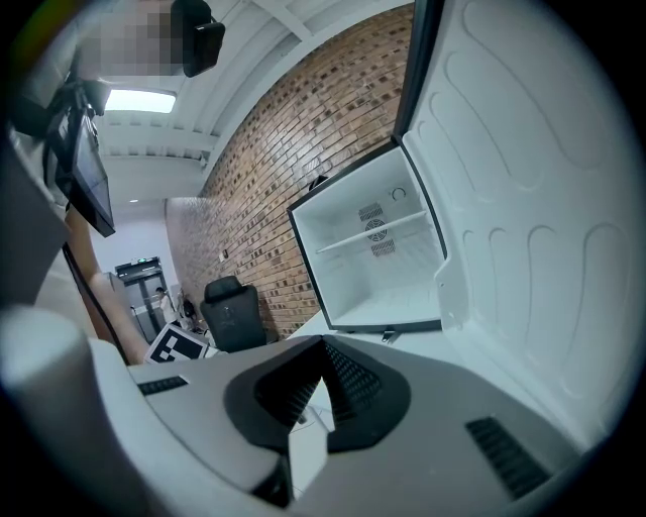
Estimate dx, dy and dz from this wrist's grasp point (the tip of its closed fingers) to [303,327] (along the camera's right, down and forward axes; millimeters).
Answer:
(-66, 260, 527)

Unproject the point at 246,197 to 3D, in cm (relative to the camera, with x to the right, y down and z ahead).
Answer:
(-59.9, -49.1, 112.6)

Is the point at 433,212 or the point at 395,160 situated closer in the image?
the point at 433,212

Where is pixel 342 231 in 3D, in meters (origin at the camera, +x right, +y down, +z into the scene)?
(0.092, -0.103, 0.600)

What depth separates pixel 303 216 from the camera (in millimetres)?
495

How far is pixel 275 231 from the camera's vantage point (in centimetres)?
101.5

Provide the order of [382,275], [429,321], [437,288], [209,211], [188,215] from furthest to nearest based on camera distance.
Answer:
[188,215] → [209,211] → [382,275] → [429,321] → [437,288]

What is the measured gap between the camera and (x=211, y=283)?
41.69 inches

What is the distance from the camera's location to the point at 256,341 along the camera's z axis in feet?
3.473

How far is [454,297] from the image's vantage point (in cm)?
19.5

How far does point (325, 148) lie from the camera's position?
699 mm

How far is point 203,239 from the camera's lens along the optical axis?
1.876 meters

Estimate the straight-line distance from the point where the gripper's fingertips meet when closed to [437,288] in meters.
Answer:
0.219

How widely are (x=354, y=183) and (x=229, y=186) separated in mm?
1375

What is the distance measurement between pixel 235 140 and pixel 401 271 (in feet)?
5.473

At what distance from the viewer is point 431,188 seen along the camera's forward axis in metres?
0.195

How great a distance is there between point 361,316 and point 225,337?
1128 millimetres

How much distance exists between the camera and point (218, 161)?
51.75 inches

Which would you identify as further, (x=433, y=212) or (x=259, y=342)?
(x=259, y=342)

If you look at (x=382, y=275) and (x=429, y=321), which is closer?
(x=429, y=321)

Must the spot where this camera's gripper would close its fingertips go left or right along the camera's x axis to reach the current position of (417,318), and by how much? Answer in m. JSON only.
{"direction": "right", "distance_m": 0.246}

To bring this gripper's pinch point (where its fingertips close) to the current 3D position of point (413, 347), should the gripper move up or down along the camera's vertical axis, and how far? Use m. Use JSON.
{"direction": "down", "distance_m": 0.160}

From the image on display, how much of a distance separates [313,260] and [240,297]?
945mm

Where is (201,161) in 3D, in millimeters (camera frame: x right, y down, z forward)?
(-1547, -1257, 1476)

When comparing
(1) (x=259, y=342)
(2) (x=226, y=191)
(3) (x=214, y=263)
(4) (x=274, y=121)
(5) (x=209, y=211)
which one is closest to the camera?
(4) (x=274, y=121)

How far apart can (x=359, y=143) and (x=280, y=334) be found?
151.3 centimetres

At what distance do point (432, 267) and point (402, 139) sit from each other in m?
0.392
